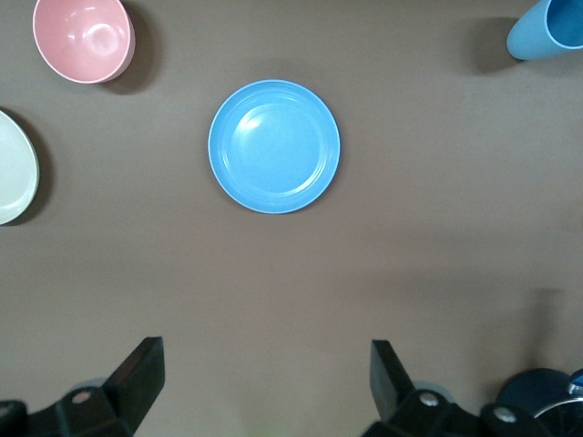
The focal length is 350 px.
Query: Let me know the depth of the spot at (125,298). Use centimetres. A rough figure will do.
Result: Approximately 61 cm.
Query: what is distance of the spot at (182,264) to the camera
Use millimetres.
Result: 596 mm or so.
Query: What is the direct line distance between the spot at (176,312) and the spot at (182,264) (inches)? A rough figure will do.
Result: The distance is about 4 in.
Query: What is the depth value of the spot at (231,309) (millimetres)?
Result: Maybe 608 mm.
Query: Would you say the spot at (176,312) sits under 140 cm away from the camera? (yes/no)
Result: yes
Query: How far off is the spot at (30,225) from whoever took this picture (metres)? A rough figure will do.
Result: The depth is 0.59 m.
